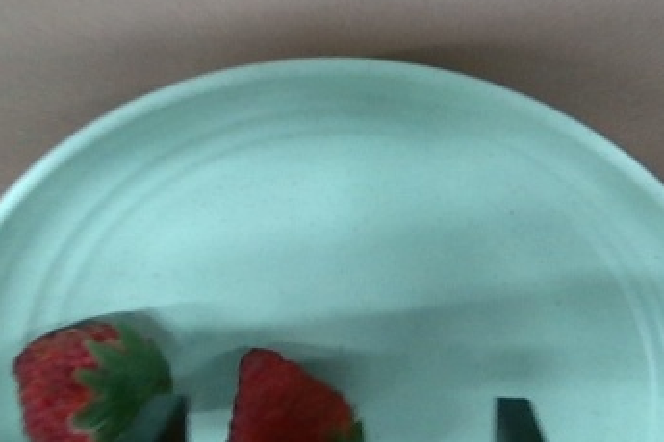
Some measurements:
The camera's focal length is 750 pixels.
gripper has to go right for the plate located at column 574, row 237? Yep
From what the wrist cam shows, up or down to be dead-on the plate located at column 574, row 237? Up
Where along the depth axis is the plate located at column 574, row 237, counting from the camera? 17.8cm
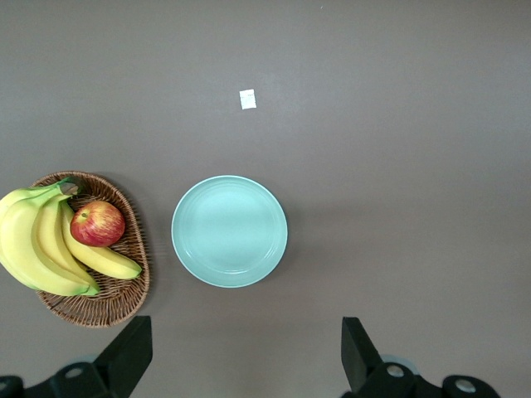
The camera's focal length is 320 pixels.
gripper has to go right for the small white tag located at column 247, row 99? Nope
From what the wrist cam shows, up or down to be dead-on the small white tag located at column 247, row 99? Up
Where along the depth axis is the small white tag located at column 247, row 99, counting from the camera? 53.2cm
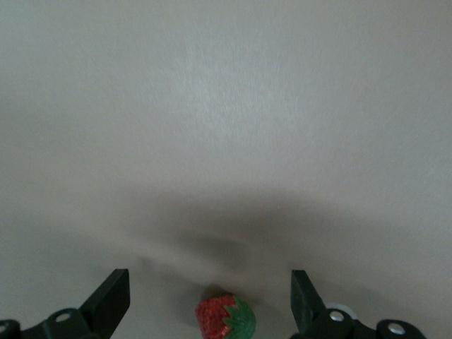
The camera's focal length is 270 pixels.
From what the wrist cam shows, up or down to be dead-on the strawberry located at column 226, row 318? Down
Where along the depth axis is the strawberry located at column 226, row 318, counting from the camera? 15.5cm
